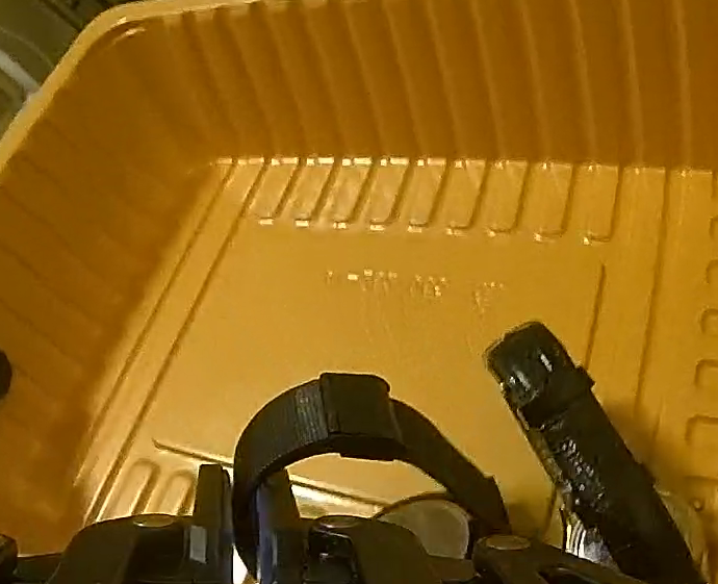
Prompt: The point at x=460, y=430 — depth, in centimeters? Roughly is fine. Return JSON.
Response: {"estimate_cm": 21}

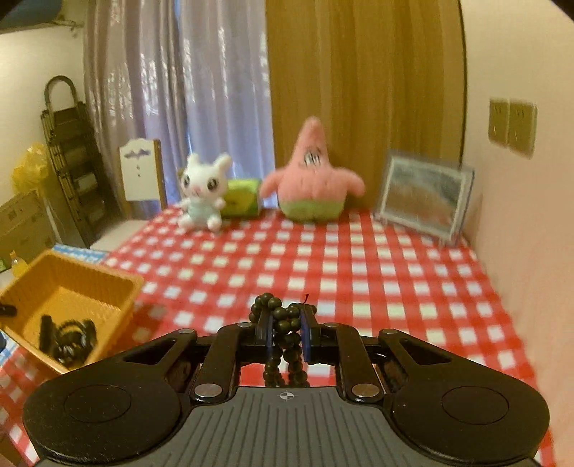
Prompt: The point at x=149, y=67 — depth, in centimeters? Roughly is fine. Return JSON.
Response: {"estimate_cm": 134}

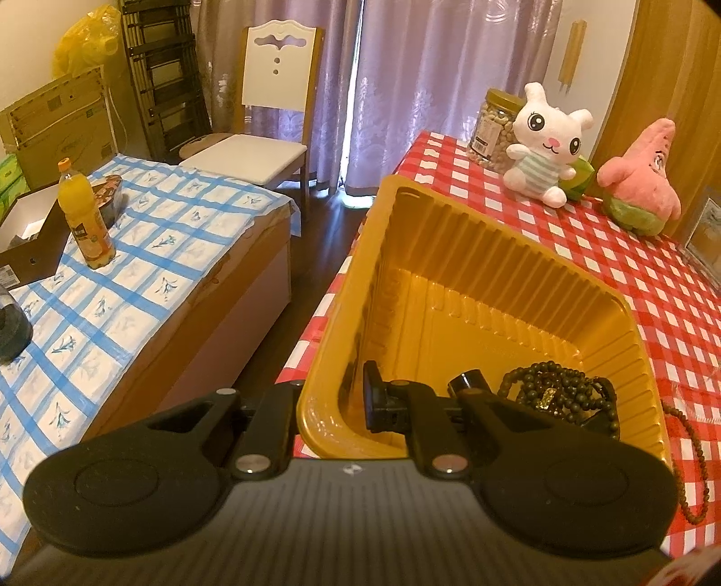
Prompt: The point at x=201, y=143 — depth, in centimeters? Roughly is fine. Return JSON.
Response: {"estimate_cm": 160}

